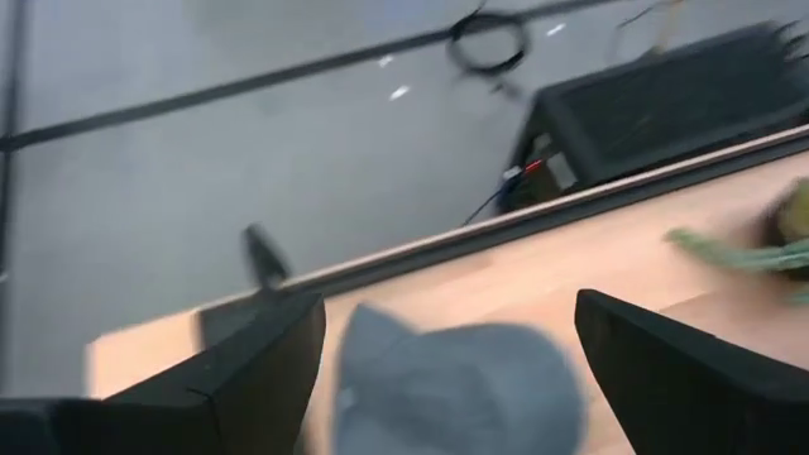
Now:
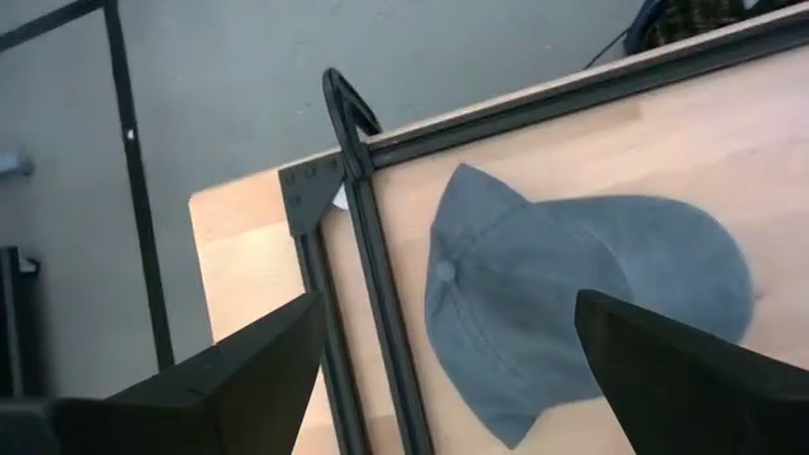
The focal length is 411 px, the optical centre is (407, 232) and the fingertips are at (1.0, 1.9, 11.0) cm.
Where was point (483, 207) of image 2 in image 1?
[376, 340]
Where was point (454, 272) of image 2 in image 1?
[356, 396]
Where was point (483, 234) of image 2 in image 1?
[378, 361]
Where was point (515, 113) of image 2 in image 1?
[400, 262]
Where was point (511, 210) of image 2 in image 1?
[399, 340]
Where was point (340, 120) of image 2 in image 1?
[257, 269]
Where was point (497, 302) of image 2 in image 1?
[393, 420]
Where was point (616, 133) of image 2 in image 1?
[476, 276]
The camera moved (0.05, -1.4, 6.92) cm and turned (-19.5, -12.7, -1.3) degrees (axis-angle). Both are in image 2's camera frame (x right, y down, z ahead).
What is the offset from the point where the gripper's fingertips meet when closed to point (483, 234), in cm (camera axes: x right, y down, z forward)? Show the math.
Match in image 1: (378, 361)
Lens distortion: small
Without the rotation = (378, 361) rotated by (19.5, 12.7, 1.3) degrees = (468, 217)
Parallax in y = 217 - 234 = -17 px
Pixels from centre = 217 - 232 = -15 px
Depth = (focal length × move down - pixels from centre × move ahead) / parallax = (411 × (-1.4) - (-15) × 6.92) / (-17) = (-575.4 - (-103.8)) / (-17) = -471.6 / (-17) = 27.7 cm
Right of the camera = (x - centre x) × depth / focal length = (483 - 407) × 27.7 / 411 = 5.1 cm
Down from the camera = (y - centre y) × depth / focal length = (234 - 232) × 27.7 / 411 = 0.1 cm
Offset = (right, down, depth) - fingertips = (5.1, 0.1, 27.7) - (1.0, 1.9, 11.0) = (4.1, -1.8, 16.7) cm
If I closed now, would that point be between the fingertips? no
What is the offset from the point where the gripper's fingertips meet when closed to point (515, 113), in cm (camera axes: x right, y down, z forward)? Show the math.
Match in image 1: (400, 262)
Lens distortion: small
Without the rotation = (400, 262) rotated by (19.5, 12.7, 1.3) degrees = (496, 119)
Parallax in x = 496 - 515 = -19 px
Pixels from centre = 496 - 407 = 89 px
Depth = (focal length × move right - pixels from centre × move ahead) / parallax = (411 × 0.05 - 89 × 6.92) / (-19) = (20.55 - 615.88) / (-19) = -595.33 / (-19) = 31.3 cm
Right of the camera = (x - centre x) × depth / focal length = (515 - 407) × 31.3 / 411 = 8.2 cm
Down from the camera = (y - centre y) × depth / focal length = (113 - 232) × 31.3 / 411 = -9.1 cm
Offset = (right, down, depth) - fingertips = (8.2, -9.1, 31.3) - (1.0, 1.9, 11.0) = (7.2, -11.0, 20.3) cm
If I closed now, would that point be between the fingertips? no
